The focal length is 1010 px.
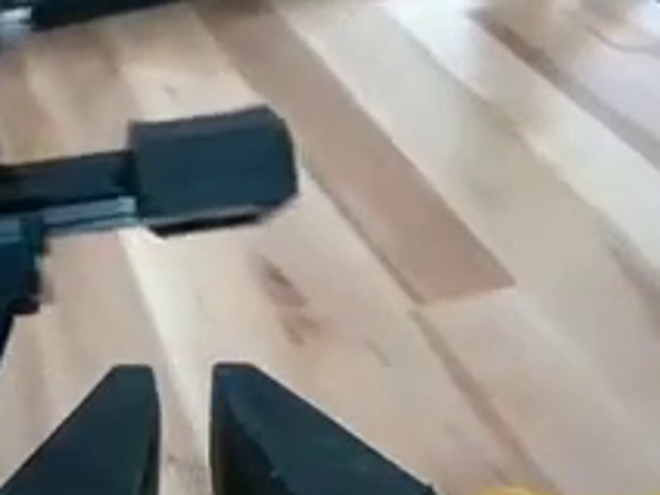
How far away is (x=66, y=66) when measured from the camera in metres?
0.540

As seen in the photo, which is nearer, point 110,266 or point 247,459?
point 247,459

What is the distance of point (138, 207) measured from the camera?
8.10 inches

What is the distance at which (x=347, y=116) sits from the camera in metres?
0.490

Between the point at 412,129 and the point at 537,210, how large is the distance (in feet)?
0.254

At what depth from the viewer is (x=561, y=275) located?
1.303 ft

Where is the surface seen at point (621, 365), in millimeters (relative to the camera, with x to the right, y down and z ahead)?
(92, 39, 360)

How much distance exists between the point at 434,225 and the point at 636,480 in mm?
135

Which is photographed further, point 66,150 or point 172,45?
point 172,45

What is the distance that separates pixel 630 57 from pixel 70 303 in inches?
12.00

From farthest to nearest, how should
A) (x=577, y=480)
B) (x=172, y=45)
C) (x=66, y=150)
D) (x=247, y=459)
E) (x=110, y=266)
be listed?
(x=172, y=45) → (x=66, y=150) → (x=110, y=266) → (x=577, y=480) → (x=247, y=459)

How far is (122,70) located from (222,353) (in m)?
0.230

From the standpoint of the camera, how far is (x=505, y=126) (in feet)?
1.582

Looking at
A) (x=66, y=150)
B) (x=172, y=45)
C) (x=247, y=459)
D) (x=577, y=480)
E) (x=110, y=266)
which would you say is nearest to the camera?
(x=247, y=459)

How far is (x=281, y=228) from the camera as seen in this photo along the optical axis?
1.377ft

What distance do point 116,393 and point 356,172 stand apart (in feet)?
1.192

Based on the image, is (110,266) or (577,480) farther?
(110,266)

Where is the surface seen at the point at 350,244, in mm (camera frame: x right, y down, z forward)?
(6, -1, 412)

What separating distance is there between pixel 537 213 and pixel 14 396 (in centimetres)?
21.9

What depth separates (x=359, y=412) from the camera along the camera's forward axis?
0.342m

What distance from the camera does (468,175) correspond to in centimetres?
45.1

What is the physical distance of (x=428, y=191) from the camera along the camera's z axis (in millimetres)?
442

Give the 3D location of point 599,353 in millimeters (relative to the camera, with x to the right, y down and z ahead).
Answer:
(86, 35, 366)
